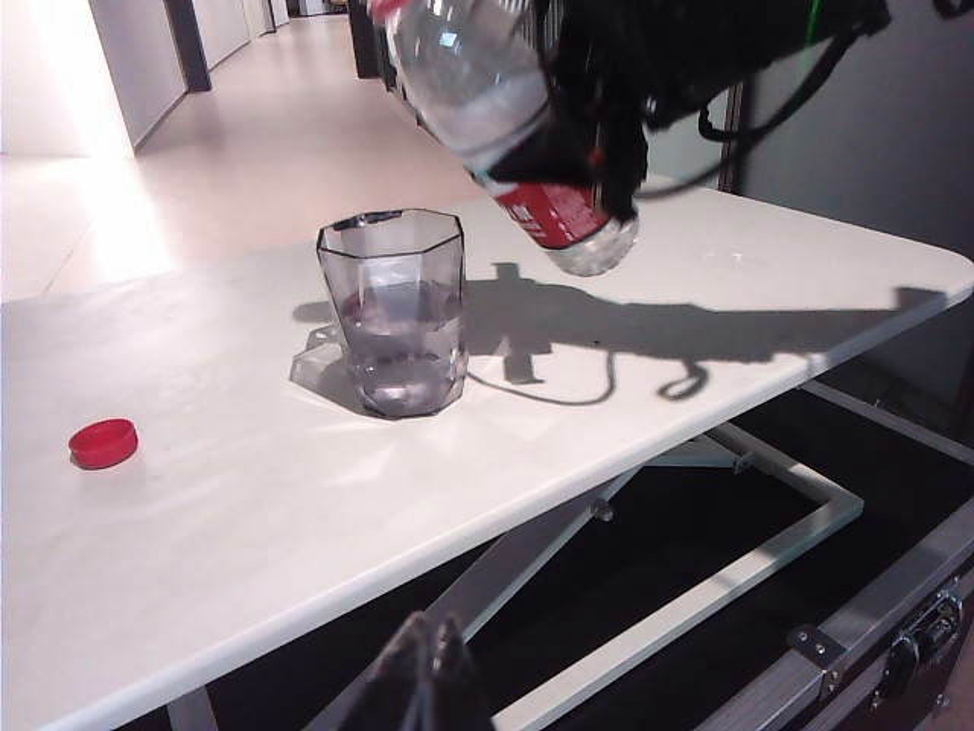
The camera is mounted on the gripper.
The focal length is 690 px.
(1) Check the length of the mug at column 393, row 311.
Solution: 124 millimeters.
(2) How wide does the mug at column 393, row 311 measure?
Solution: 69 millimeters.
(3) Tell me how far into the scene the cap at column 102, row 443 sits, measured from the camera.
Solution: 376 millimeters.
